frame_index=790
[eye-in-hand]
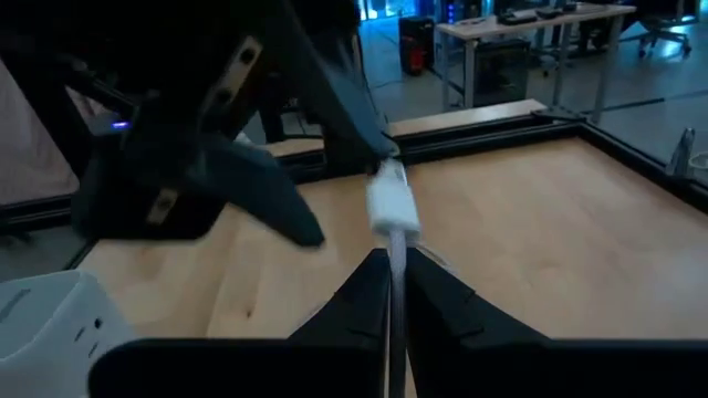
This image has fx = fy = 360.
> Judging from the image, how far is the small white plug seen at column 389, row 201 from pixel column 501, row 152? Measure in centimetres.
Around 49.4 cm.
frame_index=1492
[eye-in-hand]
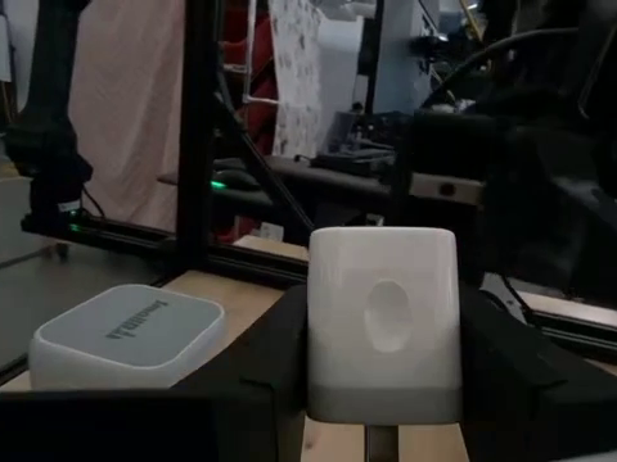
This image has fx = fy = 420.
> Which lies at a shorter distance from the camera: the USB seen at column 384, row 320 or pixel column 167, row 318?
The USB seen at column 384, row 320.
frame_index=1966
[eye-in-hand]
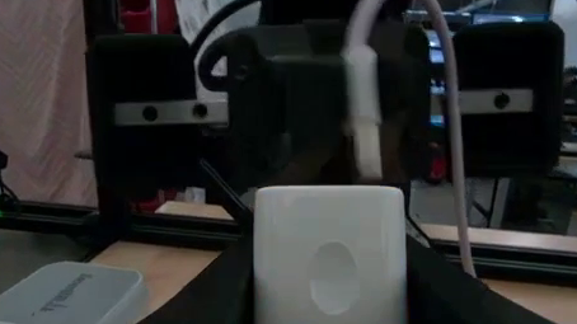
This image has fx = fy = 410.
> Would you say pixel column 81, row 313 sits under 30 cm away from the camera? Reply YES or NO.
YES.
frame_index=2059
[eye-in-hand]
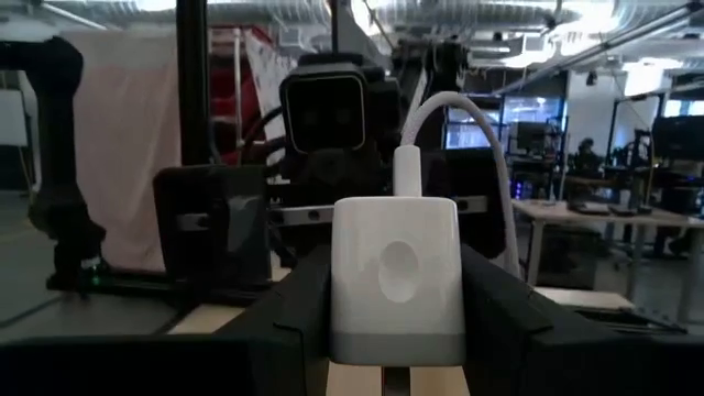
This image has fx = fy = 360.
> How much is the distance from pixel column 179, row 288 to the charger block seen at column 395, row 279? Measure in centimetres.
Around 60.5 cm.
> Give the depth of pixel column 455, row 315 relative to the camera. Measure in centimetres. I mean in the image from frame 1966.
Around 6.5 cm.
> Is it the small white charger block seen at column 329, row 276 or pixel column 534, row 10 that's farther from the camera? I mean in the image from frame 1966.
Pixel column 534, row 10.
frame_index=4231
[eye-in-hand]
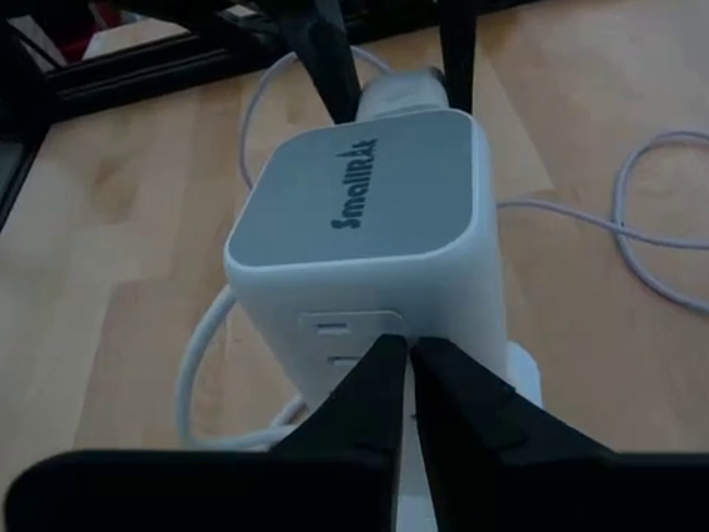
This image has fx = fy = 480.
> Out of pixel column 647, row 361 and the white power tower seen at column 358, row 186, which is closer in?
The white power tower seen at column 358, row 186.
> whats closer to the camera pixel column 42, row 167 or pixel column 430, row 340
Pixel column 430, row 340.
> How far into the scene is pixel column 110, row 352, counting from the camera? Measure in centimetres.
Around 29.2 cm.
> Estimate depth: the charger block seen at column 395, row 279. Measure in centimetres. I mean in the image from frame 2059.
Around 8.1 cm.
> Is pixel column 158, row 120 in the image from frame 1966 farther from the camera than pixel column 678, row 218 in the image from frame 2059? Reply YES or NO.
NO.
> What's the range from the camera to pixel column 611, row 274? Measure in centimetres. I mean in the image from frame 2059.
Around 314.4 cm.
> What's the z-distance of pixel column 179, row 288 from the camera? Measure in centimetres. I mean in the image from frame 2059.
Around 58.7 cm.
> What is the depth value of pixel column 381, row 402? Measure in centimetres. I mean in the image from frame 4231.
Around 6.8 cm.
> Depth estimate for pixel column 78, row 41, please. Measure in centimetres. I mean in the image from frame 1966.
Around 200.3 cm.
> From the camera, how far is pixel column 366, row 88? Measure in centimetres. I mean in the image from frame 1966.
Around 9.2 cm.
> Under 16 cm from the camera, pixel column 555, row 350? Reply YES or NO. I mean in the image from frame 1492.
YES.
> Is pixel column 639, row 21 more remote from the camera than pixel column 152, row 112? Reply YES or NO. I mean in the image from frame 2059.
YES.
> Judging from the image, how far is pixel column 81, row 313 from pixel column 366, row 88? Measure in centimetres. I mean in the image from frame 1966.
Around 16.3 cm.
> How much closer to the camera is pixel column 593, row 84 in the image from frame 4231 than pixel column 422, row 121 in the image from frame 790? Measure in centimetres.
33.1 cm.
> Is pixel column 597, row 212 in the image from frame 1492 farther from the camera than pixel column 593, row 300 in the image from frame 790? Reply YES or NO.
NO.
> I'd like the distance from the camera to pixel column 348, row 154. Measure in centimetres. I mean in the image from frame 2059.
Around 20.7 cm.
